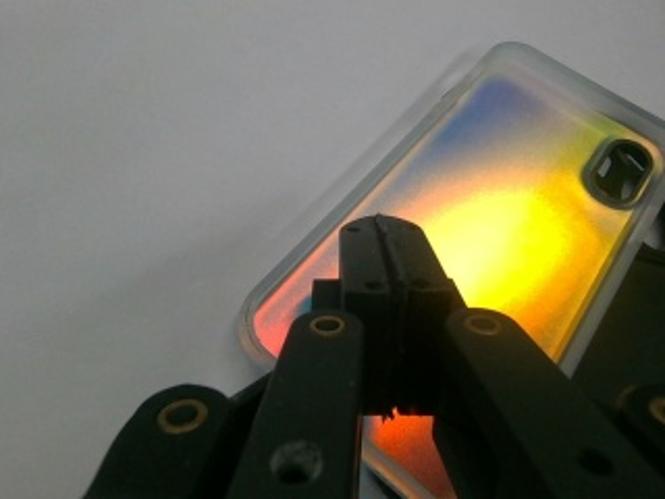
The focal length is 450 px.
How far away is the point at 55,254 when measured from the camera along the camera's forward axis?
0.11 meters

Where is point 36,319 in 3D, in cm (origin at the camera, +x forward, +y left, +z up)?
(10.2, 6.8, -1.6)

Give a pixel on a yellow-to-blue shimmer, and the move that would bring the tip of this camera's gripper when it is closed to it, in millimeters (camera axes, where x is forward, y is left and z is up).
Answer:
(514,208), offset (42, -52, 16)

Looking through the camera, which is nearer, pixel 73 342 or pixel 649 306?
pixel 73 342

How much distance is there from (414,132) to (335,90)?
0.03 metres

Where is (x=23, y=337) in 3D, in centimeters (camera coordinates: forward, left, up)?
(10.0, 6.9, -2.0)

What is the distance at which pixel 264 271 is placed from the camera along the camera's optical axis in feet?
0.40

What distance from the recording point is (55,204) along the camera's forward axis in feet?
0.36

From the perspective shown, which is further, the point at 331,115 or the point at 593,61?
the point at 593,61

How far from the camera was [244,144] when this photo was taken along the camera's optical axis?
0.13 metres

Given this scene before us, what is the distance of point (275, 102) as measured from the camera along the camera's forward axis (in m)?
0.14

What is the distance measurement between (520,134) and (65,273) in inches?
6.11

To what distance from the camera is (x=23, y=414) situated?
0.10m

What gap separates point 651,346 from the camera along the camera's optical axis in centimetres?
14.5

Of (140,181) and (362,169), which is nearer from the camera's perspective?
(140,181)

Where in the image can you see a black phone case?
[657,302]

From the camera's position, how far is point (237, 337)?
0.12 m

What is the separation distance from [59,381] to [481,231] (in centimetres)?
12.4

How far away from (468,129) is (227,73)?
8.5 cm
